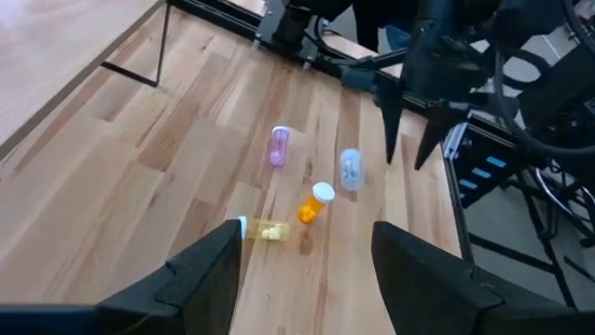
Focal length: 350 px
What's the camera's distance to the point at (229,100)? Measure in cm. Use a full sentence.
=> The depth of the point at (229,100) is 56.3 cm.
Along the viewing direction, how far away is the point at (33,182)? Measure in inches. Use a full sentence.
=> The camera sees the point at (33,182) at a depth of 14.1 in.
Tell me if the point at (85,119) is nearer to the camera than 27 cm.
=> No
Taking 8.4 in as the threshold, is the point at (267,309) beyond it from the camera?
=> Yes
